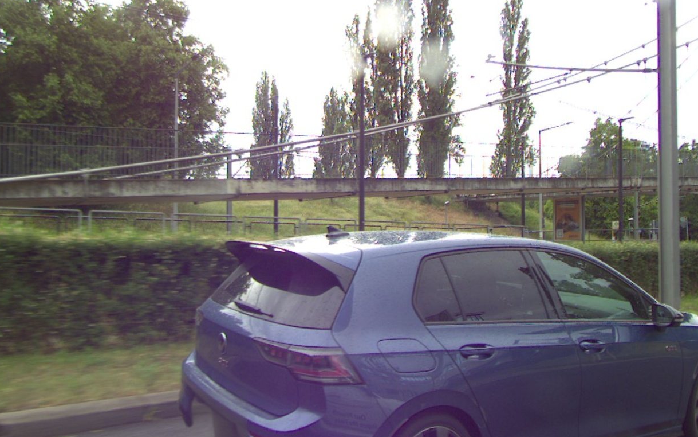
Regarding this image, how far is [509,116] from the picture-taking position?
229 feet

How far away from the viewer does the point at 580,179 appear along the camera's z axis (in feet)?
77.2

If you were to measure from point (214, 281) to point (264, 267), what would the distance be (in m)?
0.24

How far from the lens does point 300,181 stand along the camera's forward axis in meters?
15.7

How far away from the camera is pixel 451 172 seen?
1925cm

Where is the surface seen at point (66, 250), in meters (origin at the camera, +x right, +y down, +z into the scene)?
(-3.12, 0.34, 5.96)

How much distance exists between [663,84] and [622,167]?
16509mm

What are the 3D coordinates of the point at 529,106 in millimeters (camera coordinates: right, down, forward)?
(21615, -12953, 70459)

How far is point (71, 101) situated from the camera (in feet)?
103

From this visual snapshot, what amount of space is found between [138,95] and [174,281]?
1413 inches

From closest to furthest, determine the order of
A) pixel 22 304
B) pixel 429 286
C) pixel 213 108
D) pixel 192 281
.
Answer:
1. pixel 192 281
2. pixel 429 286
3. pixel 22 304
4. pixel 213 108

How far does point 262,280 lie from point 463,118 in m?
61.3

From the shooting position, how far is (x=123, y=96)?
3553cm

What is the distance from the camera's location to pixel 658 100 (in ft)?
34.2

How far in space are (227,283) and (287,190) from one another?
14995 mm

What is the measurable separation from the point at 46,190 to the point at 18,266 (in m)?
6.79

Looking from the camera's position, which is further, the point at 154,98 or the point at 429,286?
the point at 154,98

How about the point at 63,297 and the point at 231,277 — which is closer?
the point at 231,277

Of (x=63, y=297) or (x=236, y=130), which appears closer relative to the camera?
(x=63, y=297)

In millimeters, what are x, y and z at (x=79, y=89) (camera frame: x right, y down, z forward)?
(-15738, -7258, 31760)

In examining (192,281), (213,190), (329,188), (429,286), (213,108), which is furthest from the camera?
(213,108)

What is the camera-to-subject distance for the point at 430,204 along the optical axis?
6276 cm

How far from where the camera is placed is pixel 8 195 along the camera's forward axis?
12189 millimetres
